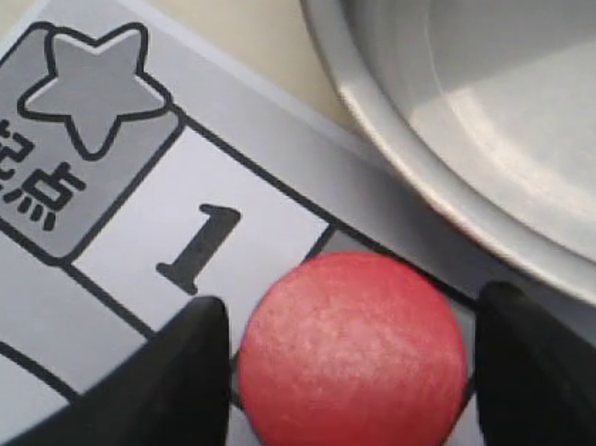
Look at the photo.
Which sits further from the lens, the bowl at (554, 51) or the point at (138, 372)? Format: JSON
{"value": "bowl at (554, 51)"}
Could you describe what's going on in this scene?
A rounded red object sits between two dark, blurry gripper fingers, above a printed sheet that looks like part of a board game track. The sheet has a grey square with a star and some characters, next to a white square with a number. A silvery, round-rimmed container fills the upper right, and a pale surface shows at the top.
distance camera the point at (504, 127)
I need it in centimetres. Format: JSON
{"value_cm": 16.8}
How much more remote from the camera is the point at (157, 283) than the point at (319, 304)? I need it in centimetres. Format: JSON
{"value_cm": 5.9}
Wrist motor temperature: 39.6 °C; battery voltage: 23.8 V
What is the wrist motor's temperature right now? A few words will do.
It's 39.6 °C
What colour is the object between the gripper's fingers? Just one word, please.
Red
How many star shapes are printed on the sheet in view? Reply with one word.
One
